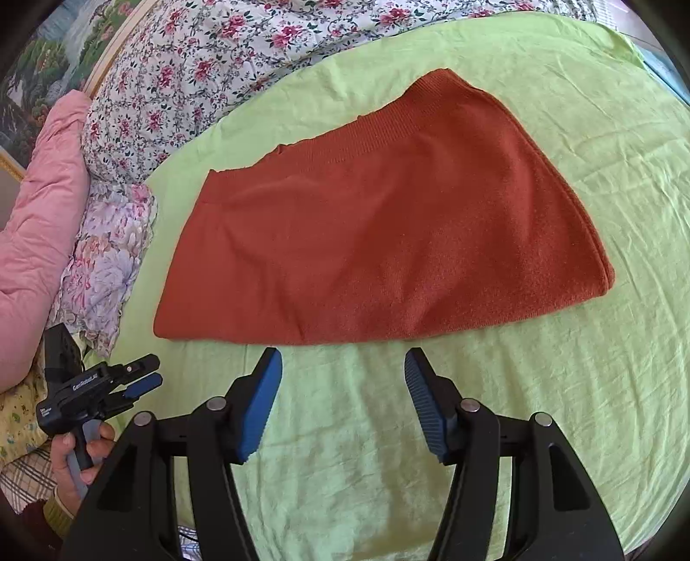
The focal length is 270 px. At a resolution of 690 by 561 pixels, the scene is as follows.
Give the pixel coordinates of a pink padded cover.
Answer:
(39,225)

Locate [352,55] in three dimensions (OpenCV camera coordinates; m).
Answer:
(0.017, -0.372, 0.314)

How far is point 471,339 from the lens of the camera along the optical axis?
150 mm

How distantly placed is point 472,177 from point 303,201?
0.186 meters

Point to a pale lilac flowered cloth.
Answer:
(108, 250)

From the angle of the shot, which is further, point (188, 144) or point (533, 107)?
point (188, 144)

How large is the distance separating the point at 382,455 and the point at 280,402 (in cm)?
9.7

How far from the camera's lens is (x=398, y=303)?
184 mm

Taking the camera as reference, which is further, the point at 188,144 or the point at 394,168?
the point at 188,144

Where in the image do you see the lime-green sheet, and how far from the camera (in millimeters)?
(561, 389), 104 millimeters

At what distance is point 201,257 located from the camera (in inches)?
11.65

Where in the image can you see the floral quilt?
[207,56]

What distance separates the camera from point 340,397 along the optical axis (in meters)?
0.192

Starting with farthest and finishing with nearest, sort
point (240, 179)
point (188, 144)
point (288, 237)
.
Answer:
point (188, 144)
point (240, 179)
point (288, 237)

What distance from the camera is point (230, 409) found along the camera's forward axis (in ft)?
0.242

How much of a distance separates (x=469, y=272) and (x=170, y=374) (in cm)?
36.0

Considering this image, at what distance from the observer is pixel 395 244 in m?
0.204

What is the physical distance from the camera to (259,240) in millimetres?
285

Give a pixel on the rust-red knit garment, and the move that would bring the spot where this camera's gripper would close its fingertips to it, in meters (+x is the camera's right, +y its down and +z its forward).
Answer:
(380, 225), offset (0.031, -0.087, 0.093)

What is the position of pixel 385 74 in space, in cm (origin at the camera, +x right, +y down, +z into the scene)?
(6.7, -32.7, 31.6)

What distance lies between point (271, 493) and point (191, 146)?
0.613 meters

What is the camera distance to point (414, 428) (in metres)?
0.154
